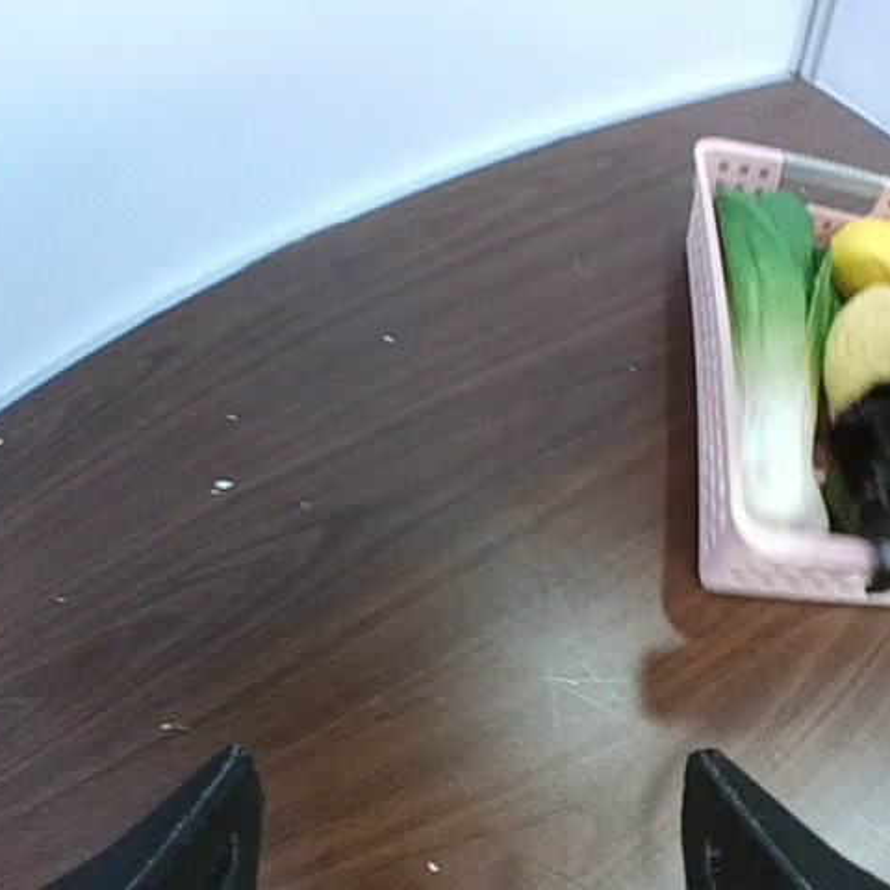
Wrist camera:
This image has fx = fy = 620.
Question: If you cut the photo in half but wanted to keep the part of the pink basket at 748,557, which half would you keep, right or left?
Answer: right

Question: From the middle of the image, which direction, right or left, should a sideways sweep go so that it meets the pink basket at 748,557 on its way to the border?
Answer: right

